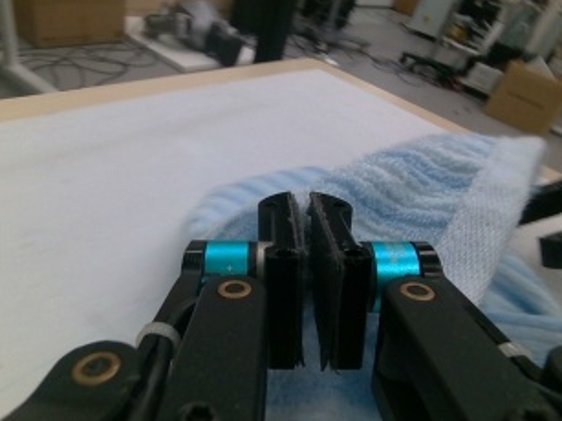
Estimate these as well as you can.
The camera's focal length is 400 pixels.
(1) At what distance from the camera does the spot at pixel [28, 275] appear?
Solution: 19.4 centimetres.
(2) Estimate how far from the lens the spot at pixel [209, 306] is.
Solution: 6.6 centimetres.
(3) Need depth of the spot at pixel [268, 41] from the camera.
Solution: 140.5 centimetres.
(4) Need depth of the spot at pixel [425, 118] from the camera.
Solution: 54.6 centimetres.
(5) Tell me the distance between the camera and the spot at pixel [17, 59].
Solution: 161.3 centimetres.
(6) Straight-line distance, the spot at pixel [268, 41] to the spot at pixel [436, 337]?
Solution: 148.2 centimetres.
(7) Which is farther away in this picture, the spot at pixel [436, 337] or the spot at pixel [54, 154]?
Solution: The spot at pixel [54, 154].
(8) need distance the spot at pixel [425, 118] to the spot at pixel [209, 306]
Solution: 54.1 centimetres.
